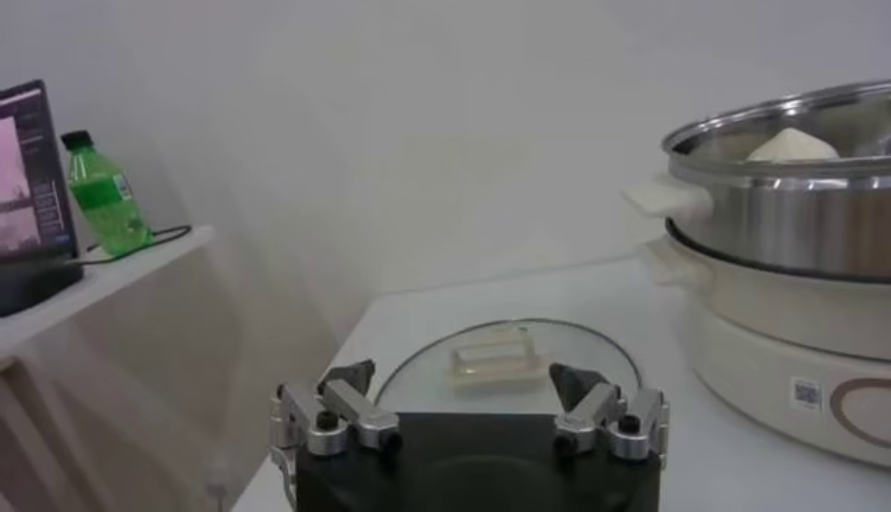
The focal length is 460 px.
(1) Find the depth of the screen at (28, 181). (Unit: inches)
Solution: Approx. 26.2 in.
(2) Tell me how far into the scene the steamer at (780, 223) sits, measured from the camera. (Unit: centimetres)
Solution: Approx. 28.8 cm.
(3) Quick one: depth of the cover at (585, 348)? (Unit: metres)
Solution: Approx. 0.526 m.
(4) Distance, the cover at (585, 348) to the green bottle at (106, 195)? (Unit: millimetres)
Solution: Approx. 637 mm.
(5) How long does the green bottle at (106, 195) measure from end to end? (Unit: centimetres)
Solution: Approx. 16.5 cm.
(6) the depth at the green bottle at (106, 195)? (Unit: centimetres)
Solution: Approx. 59.4 cm.
